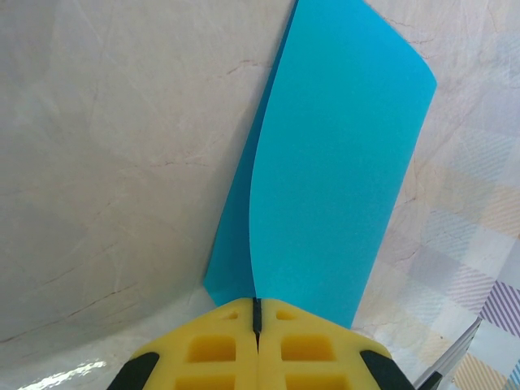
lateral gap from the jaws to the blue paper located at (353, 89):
Right by 3.3 centimetres.
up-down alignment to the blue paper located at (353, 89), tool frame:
Up by 5.7 centimetres.
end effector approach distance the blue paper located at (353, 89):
4.7 centimetres.
